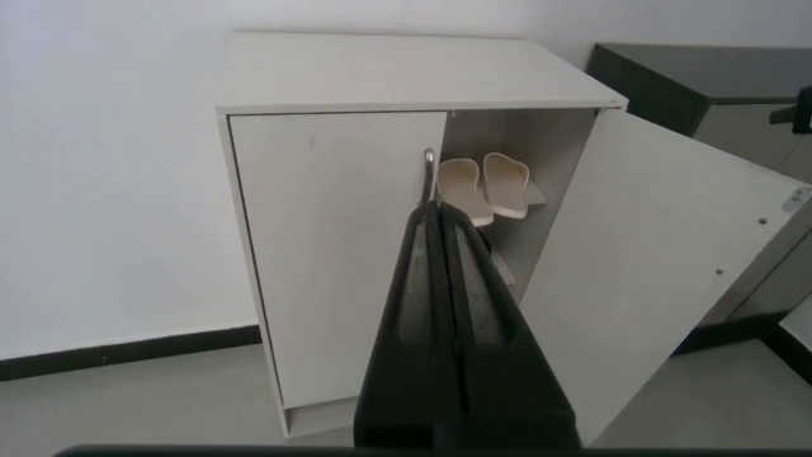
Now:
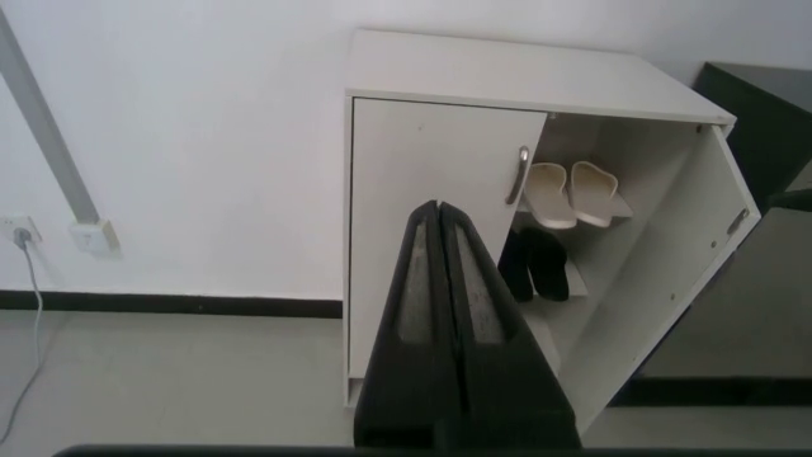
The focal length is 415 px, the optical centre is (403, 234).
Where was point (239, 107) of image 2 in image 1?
[109, 130]
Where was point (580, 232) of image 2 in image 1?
[500, 224]
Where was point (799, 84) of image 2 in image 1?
[677, 60]
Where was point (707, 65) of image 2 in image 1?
[596, 46]
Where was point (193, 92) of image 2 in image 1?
[46, 117]
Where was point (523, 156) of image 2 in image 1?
[429, 158]
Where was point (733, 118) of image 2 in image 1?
[626, 100]
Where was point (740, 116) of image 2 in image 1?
[631, 97]
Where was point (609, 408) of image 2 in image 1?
hidden
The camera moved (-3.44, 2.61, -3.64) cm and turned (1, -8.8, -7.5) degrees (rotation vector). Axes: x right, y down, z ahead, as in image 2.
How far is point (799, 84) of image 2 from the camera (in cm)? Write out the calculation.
Same point in image 1: (677, 60)
Lens distortion: small
Without the rotation = (677, 60) rotated by (-1, 8.8, 7.5) degrees = (801, 93)
Parallax in y = 93 − 84 = 9 px, too small to triangulate
Depth by eye ≈ 65.6 cm
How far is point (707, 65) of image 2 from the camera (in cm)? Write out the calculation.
Same point in image 1: (596, 46)
Lens distortion: small
Without the rotation = (596, 46) rotated by (-1, 8.8, 7.5) degrees = (704, 71)
Parallax in y = 71 − 65 = 6 px, too small to triangulate
Depth by eye ≈ 70.3 cm
